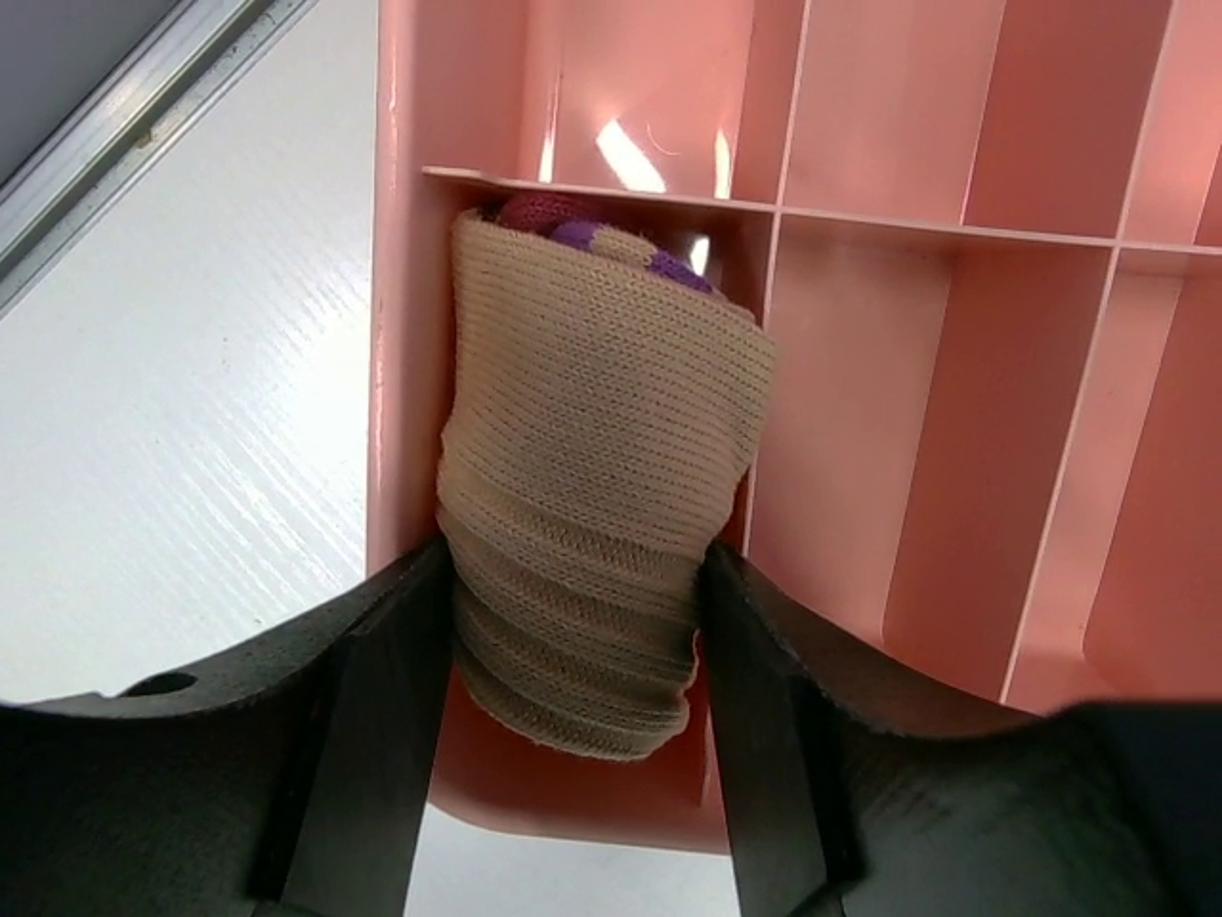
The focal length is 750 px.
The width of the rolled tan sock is fifty-three millimetres.
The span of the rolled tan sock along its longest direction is ninety-three millimetres.
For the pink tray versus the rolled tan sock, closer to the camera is the rolled tan sock.
